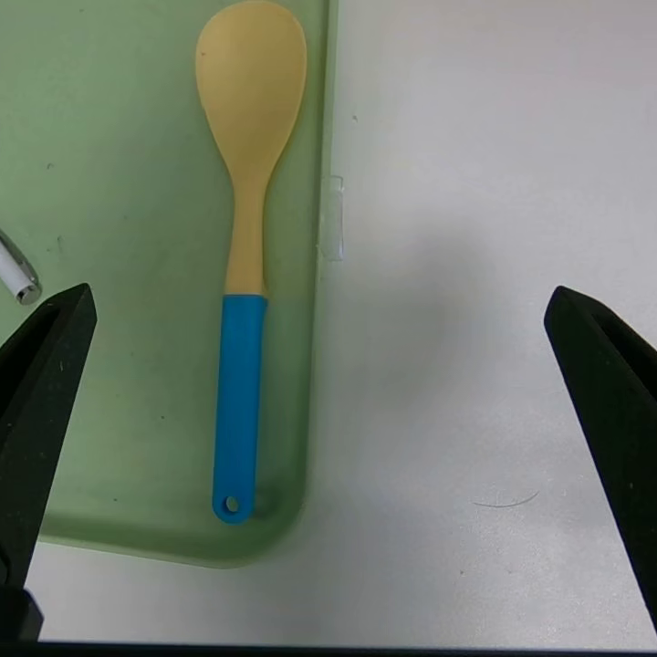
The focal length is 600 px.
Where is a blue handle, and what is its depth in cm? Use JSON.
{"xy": [244, 307], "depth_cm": 20.4}
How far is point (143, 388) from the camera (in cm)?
22.7
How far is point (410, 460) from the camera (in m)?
0.206
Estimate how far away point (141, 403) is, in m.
0.227
